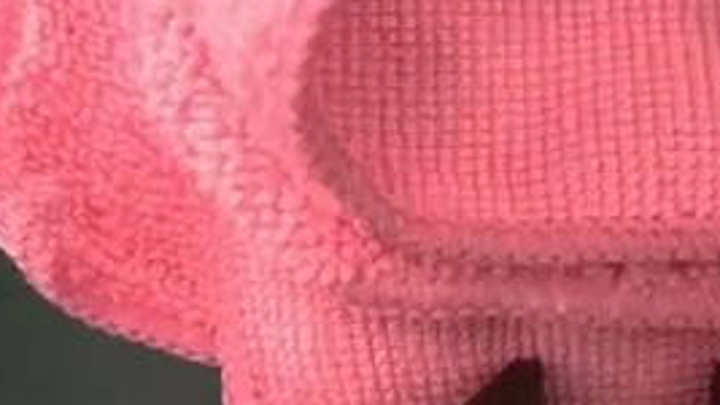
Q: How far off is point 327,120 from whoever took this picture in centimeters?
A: 10.9 centimeters.
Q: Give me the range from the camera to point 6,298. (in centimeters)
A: 12.4 centimeters.
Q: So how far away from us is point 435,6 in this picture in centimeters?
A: 10.9 centimeters.
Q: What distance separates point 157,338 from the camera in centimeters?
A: 12.0 centimeters.
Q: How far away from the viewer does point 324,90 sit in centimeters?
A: 10.9 centimeters.
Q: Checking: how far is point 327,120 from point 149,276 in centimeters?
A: 3.3 centimeters.
